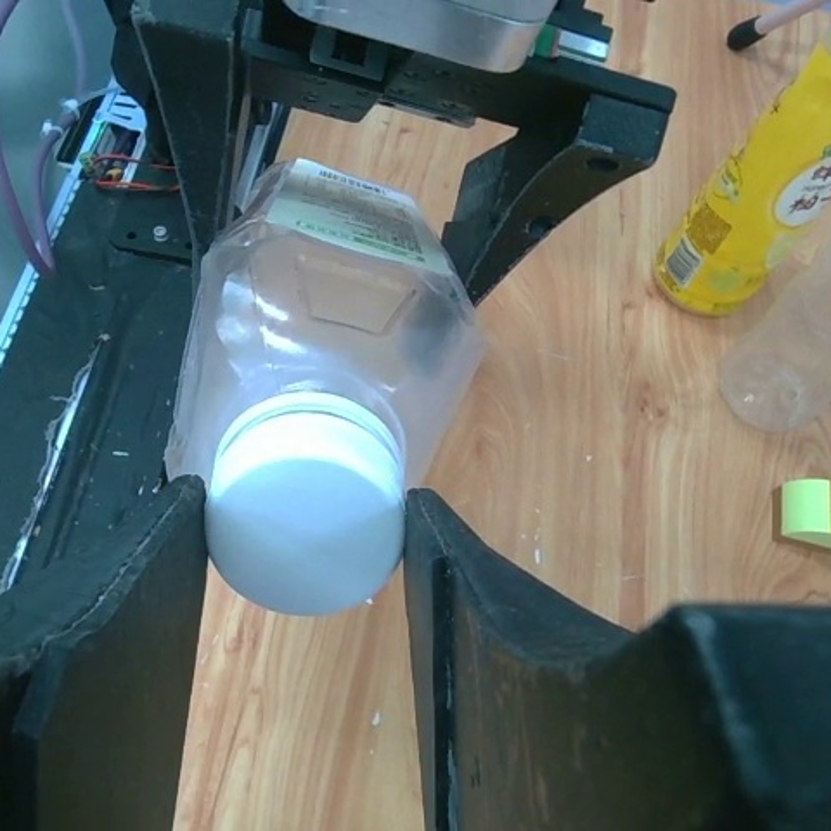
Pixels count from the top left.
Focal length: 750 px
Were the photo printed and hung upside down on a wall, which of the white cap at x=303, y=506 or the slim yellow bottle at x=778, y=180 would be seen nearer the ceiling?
the white cap
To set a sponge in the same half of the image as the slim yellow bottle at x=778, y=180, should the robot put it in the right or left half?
right
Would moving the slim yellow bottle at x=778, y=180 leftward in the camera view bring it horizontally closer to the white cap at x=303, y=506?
yes
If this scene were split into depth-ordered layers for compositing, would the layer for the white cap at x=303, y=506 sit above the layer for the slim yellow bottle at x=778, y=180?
yes
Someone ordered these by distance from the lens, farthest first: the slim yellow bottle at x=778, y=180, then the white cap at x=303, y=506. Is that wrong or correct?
correct
